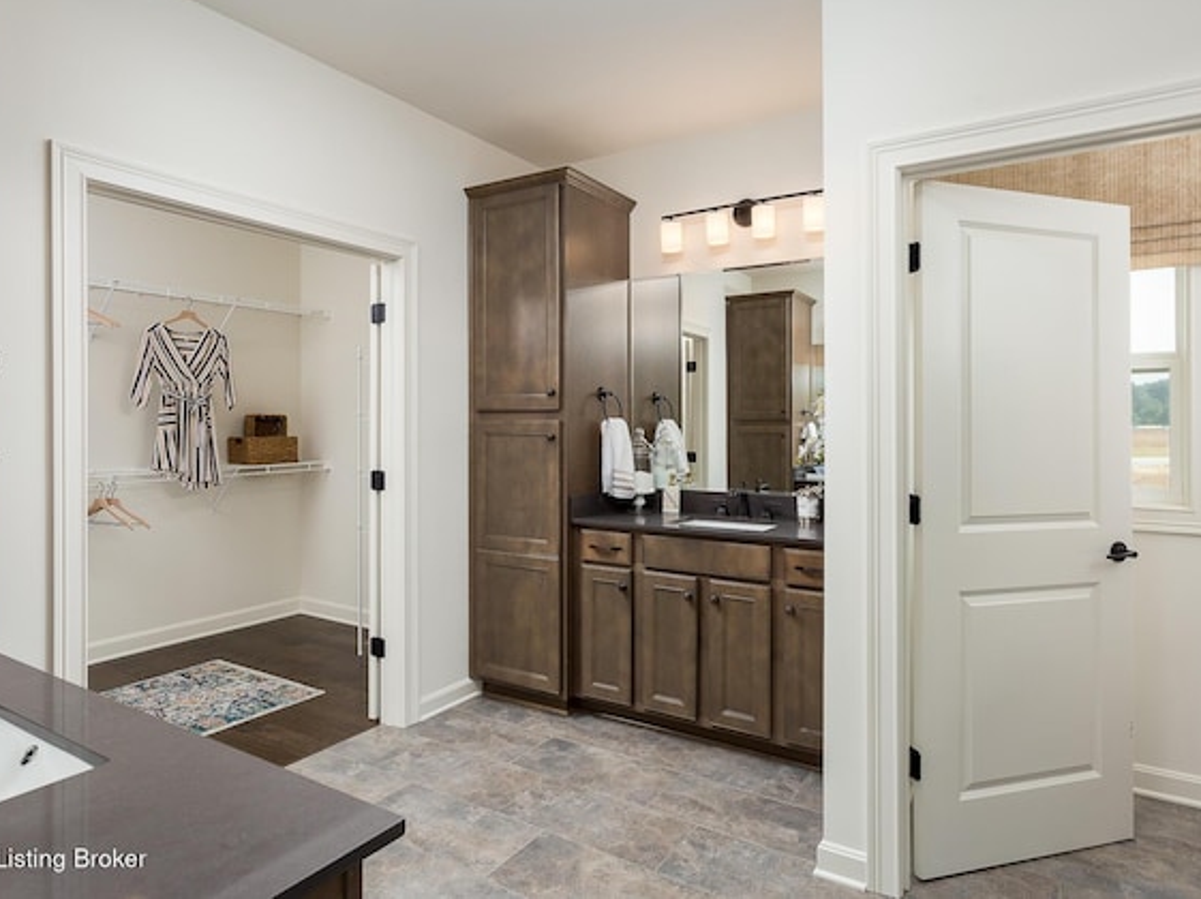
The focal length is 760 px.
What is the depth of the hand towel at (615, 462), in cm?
363.7
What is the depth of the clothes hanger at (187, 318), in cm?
464.5
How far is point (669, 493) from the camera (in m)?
3.695
